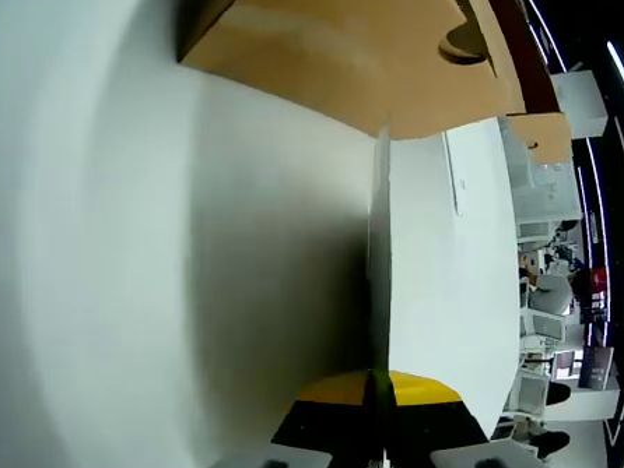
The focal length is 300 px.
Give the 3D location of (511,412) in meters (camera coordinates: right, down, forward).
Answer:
(1.586, 1.523, 1.709)

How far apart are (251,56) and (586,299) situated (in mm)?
3322

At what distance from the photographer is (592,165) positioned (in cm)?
322.0

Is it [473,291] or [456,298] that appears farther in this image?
[473,291]

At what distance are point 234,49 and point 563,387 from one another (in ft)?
8.779

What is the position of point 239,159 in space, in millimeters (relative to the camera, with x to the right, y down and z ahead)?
(-31, -31, 119)

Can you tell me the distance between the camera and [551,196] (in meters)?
0.725

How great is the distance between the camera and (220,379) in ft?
0.326

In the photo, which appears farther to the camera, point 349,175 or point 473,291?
point 473,291

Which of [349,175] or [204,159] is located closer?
[204,159]

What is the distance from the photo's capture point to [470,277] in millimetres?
322

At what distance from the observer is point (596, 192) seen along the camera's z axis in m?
3.196

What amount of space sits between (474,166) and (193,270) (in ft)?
1.415

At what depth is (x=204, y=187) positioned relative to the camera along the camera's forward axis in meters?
0.106

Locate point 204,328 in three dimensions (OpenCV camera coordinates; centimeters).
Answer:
(-4.0, 3.4, 9.9)

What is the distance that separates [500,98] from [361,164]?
3.64 inches

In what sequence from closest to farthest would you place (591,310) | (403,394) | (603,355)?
1. (403,394)
2. (603,355)
3. (591,310)

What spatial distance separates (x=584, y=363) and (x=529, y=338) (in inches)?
27.83

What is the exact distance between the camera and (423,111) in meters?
0.145

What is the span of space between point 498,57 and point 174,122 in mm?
228

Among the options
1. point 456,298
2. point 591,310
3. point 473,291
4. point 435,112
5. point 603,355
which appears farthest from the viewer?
point 591,310

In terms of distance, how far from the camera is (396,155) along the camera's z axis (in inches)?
8.52

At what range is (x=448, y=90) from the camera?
0.122 m
